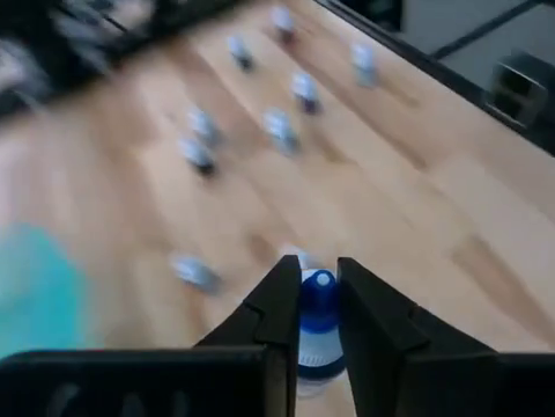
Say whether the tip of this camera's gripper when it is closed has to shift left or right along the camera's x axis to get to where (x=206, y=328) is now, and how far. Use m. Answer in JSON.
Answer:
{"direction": "left", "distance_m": 0.072}

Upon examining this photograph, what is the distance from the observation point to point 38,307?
0.360 meters

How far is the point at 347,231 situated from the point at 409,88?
0.649ft

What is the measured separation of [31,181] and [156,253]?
0.796 feet

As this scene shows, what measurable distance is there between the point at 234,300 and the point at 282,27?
1.405 ft

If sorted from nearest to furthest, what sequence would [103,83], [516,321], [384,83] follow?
[516,321] < [384,83] < [103,83]

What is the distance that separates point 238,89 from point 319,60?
0.369 feet

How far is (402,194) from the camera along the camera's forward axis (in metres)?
0.334

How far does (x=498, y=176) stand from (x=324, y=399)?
235mm

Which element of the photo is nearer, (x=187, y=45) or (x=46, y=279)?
(x=46, y=279)

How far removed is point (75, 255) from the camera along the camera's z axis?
39.0cm

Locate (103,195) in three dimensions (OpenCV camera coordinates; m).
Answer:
(-0.199, -0.015, 0.436)

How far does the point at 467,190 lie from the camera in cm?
31.9

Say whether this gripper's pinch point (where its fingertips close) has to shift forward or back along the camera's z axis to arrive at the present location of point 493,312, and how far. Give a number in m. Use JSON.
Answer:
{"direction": "forward", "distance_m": 0.147}

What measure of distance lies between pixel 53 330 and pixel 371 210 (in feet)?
1.001

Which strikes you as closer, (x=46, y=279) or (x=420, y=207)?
(x=420, y=207)

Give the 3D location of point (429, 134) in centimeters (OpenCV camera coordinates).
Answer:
(15.2, -7.3, 36.7)

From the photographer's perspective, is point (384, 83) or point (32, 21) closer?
point (384, 83)

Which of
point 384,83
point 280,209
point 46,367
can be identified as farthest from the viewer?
point 384,83

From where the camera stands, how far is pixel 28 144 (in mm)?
540

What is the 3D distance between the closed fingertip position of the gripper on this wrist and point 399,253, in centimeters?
21.1

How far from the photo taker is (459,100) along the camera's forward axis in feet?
1.265

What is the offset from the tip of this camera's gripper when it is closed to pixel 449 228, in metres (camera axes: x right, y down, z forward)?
(0.127, -0.004, 0.194)

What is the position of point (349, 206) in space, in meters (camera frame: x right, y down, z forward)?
(0.066, -0.002, 0.341)

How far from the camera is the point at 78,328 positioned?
0.336m

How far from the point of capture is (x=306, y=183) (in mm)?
370

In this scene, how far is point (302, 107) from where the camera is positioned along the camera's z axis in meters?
0.441
